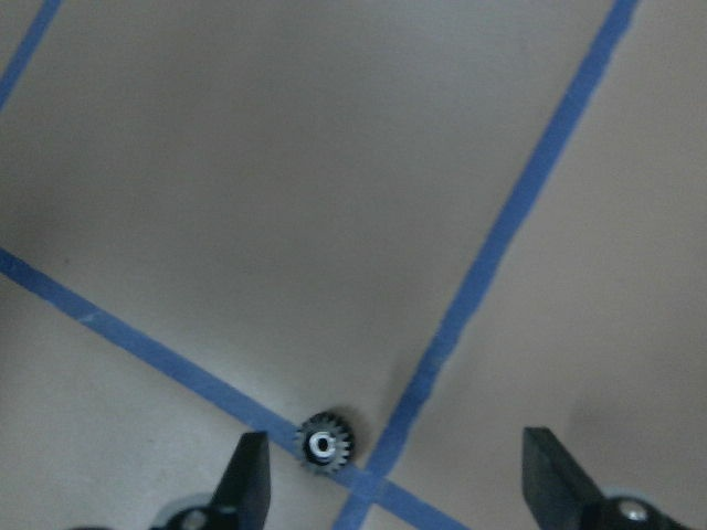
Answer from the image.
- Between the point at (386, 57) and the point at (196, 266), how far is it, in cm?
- That's roughly 11.9 cm.
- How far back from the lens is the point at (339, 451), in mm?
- Maybe 194 mm.
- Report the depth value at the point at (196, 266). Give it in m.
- That's 0.218 m.
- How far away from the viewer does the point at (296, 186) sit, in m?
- It's about 0.214 m away.
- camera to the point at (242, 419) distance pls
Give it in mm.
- Its depth is about 205 mm.
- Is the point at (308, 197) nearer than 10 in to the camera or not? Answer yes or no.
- yes
